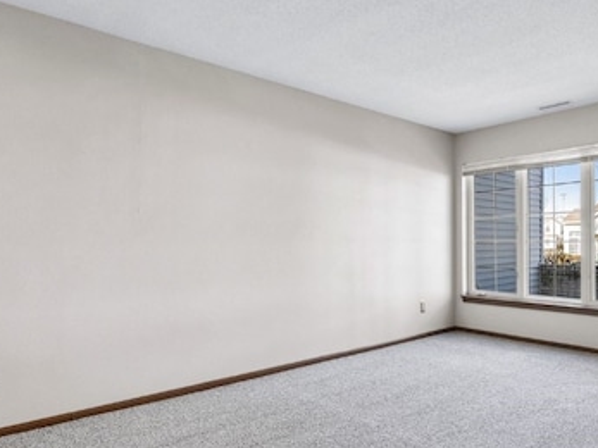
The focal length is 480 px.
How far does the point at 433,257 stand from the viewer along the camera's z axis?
539cm

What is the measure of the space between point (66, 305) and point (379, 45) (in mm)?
2643

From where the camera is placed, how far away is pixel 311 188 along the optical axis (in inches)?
173

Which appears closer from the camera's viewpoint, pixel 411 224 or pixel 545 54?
pixel 545 54

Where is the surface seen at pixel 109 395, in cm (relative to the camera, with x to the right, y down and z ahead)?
(-120, 113, 339)

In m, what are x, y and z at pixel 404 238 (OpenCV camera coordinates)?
(1.17, 0.16, 5.10)

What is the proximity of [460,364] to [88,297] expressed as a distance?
9.58ft

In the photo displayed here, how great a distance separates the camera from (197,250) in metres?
3.79

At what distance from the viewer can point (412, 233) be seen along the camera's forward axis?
17.0 feet

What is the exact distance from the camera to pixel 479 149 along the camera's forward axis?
17.7ft

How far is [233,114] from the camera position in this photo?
13.2 feet

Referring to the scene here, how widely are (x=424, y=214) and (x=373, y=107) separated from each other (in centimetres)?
136

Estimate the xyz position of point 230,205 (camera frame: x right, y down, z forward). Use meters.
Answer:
(-0.50, -0.14, 3.95)

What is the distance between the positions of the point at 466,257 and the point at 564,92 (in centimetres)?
226

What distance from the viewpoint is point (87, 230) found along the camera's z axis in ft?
11.1

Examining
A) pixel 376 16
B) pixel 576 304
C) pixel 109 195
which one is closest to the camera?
pixel 376 16

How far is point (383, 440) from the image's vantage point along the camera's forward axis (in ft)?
8.44

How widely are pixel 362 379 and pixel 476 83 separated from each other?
8.63 feet

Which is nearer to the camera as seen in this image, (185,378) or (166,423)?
(166,423)

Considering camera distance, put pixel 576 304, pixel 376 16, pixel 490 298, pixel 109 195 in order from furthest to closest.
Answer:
pixel 490 298 → pixel 576 304 → pixel 109 195 → pixel 376 16

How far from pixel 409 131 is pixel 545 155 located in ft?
4.88

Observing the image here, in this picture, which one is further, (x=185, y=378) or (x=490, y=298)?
(x=490, y=298)

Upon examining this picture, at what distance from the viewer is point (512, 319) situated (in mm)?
4923
